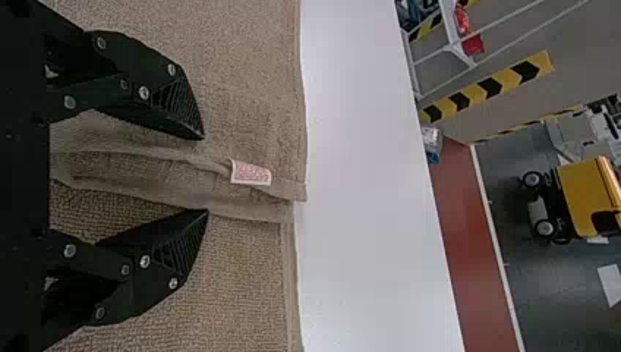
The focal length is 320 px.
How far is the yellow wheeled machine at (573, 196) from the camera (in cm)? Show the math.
Real span ≈ 73.3 cm
Edges: (566, 164), (582, 237)
Span in the image = √((582 - 566)² + (237 - 164)²) = 75 px
Distance = focal length × real span / span in the image = 320 × 73.3 / 75 = 312.7 cm
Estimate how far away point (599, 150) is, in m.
6.270
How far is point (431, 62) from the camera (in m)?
2.165
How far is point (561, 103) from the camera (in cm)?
210.2
